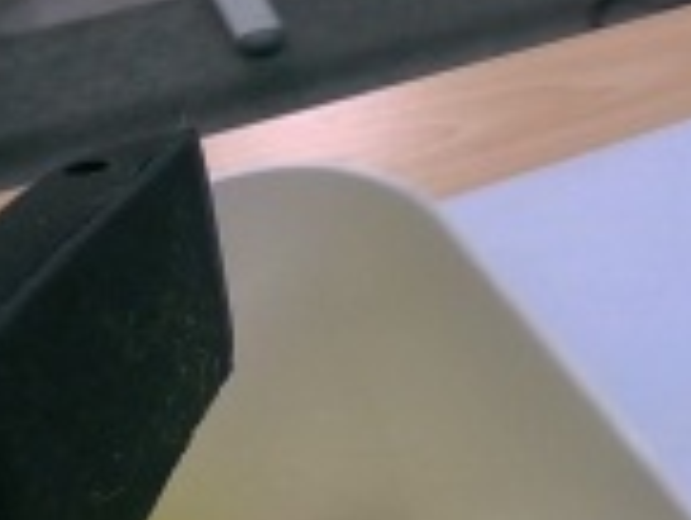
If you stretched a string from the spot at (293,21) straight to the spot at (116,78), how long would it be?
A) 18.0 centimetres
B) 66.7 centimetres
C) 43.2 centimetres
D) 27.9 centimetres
D) 27.9 centimetres

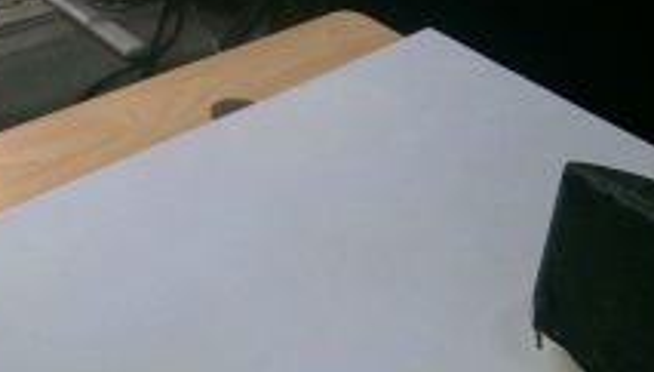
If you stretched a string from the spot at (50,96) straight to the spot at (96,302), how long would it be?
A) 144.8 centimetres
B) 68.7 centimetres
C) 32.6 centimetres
A) 144.8 centimetres

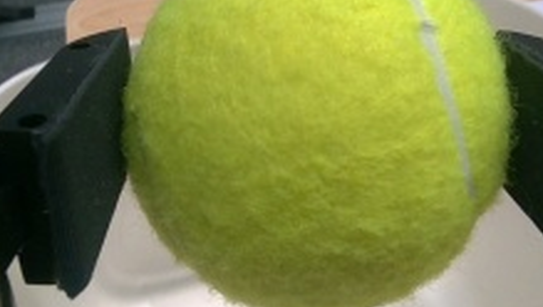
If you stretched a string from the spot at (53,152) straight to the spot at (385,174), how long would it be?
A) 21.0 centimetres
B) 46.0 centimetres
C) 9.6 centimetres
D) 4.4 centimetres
D) 4.4 centimetres

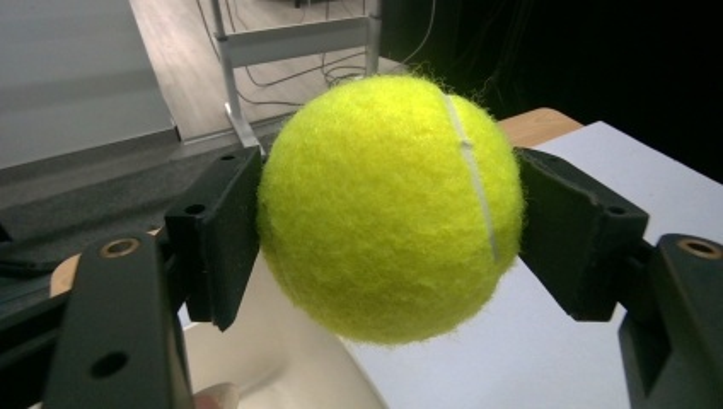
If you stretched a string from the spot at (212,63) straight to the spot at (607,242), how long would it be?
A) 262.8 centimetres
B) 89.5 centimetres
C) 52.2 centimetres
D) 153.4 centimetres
A) 262.8 centimetres

